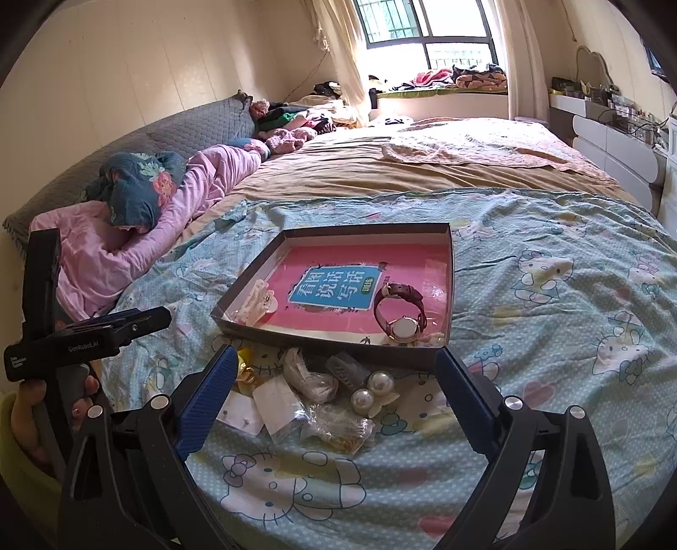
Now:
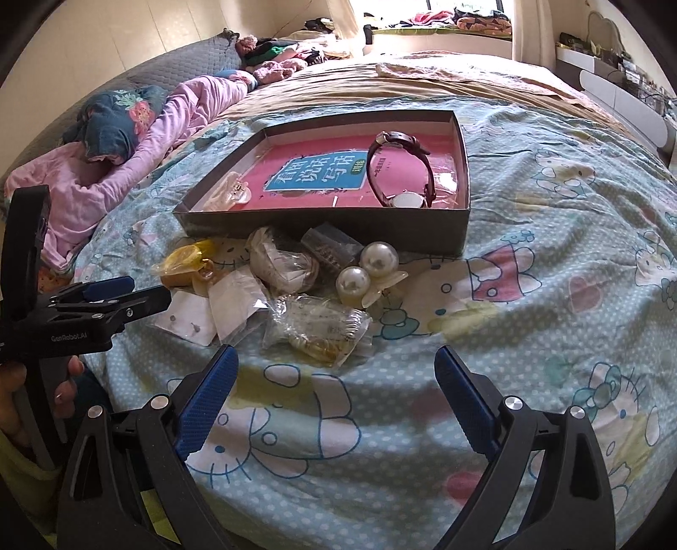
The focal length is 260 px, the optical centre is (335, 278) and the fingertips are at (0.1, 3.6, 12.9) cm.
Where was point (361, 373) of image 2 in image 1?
[367, 458]
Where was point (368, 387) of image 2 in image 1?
[371, 467]
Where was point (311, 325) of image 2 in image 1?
[334, 427]
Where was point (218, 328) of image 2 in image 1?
[266, 424]
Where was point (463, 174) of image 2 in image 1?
[450, 300]
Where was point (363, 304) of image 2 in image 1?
[369, 415]
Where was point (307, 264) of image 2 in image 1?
[330, 382]
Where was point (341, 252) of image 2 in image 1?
[354, 376]
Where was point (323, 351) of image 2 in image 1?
[342, 443]
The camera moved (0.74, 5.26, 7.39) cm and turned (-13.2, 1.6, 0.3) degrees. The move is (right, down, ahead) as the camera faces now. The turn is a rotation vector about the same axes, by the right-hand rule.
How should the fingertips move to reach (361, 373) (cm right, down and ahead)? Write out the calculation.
In image 1: (367, 458)
Lens distortion: too large to triangulate
Estimated depth ≈ 12.5 cm
Right of the camera ≈ 1.3 cm
Down from the camera ≈ 4.8 cm
Offset = (right, down, depth) - fingertips = (1.3, 4.8, 12.5) - (0.1, 3.6, 12.9) = (1.2, 1.2, -0.4) cm
Between the fingers? maybe
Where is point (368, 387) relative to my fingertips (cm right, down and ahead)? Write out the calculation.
In image 1: (371, 467)
Lens distortion: too large to triangulate
Estimated depth ≈ 12.1 cm
Right of the camera ≈ 1.6 cm
Down from the camera ≈ 5.5 cm
Offset = (right, down, depth) - fingertips = (1.6, 5.5, 12.1) - (0.1, 3.6, 12.9) = (1.5, 1.9, -0.8) cm
Between the fingers? maybe
